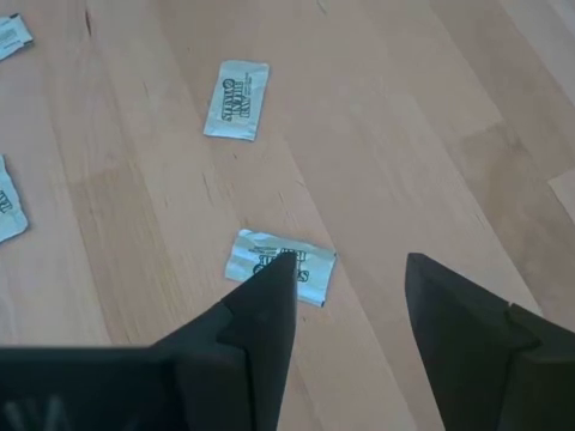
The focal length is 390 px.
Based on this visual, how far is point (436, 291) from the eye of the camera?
0.082 metres

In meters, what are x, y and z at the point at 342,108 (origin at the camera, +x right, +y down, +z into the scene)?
(0.038, -0.073, 0.265)

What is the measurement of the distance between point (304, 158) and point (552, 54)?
0.646 ft

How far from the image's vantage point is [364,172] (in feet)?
0.817

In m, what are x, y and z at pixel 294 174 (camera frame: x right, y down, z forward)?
(0.005, -0.027, 0.252)

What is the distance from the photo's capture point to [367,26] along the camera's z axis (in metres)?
0.284

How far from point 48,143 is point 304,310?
20.4 cm

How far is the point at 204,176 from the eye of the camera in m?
0.255

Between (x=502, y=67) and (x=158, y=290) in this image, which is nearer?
(x=158, y=290)

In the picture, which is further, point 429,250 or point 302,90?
point 302,90

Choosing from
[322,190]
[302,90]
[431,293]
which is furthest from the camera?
[302,90]

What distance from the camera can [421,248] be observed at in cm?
23.2

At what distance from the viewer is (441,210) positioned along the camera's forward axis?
0.238m

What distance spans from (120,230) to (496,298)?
0.737ft

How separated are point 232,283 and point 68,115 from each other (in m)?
0.166

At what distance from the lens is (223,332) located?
66 millimetres

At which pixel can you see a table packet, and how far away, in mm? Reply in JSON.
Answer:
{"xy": [314, 273], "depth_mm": 231}

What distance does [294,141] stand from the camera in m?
0.259
